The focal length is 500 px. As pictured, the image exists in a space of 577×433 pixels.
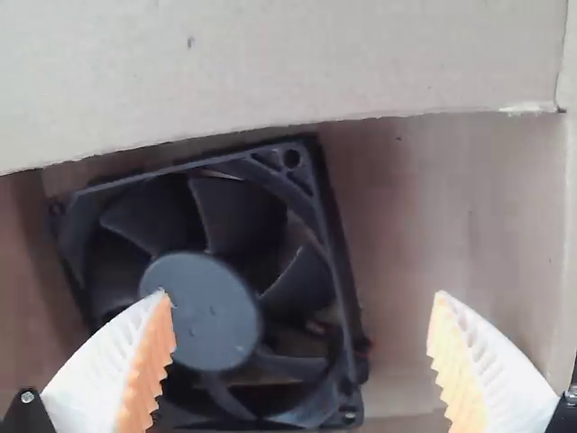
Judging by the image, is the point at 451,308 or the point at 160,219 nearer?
the point at 451,308

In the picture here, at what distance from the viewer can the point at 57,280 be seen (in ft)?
0.59

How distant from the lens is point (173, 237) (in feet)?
0.51

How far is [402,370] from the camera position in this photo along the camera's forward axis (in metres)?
0.18

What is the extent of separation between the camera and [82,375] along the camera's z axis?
97 millimetres

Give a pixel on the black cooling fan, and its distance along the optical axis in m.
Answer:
[221, 289], 0.144 m

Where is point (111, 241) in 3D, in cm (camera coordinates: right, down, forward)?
(-6.4, 0.5, 16.2)

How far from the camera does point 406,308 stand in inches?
6.75

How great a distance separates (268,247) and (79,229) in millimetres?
69

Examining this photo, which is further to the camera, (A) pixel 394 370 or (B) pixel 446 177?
(A) pixel 394 370

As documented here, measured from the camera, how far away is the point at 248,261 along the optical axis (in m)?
0.15

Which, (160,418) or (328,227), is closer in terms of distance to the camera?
(328,227)

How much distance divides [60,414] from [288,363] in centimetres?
8.3

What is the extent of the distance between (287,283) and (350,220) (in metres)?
0.03

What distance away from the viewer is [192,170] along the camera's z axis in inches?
5.89

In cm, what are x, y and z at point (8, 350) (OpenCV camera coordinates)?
(-10.7, 4.6, 15.0)

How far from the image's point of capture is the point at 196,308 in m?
0.15

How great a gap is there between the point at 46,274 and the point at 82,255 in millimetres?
25
